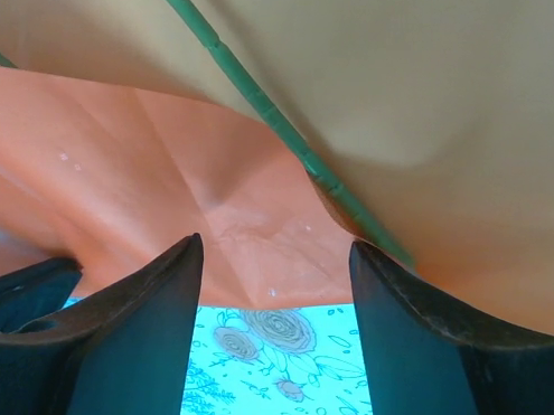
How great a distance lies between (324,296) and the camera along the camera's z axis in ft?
0.571

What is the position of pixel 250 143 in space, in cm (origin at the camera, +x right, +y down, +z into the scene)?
(-0.9, -2.0, 14.1)

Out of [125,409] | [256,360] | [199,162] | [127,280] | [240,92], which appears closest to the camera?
[125,409]

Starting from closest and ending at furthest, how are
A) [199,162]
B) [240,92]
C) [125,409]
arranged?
[125,409] → [240,92] → [199,162]

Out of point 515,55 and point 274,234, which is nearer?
point 515,55

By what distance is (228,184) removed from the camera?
6.08 inches

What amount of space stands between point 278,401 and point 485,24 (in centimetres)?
22.5

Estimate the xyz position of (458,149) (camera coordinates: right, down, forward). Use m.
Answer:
(0.047, -0.015, 0.112)

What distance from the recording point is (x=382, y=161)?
12.5 cm

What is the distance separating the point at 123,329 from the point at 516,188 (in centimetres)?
9.8

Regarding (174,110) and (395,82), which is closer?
(395,82)

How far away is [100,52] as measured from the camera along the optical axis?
148 millimetres

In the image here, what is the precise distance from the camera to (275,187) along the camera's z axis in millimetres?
146

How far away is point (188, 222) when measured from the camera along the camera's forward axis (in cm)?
18.0

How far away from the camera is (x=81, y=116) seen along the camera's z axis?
0.563 feet

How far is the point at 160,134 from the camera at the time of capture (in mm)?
157

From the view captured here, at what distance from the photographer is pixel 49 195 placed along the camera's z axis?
0.208m

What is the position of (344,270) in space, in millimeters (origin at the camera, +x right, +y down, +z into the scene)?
(24, 23, 160)

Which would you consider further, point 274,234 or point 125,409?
point 274,234

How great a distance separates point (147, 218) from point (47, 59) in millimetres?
73

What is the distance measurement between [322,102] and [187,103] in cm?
4.8

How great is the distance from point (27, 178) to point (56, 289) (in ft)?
0.234

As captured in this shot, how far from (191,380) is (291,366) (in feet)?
0.341
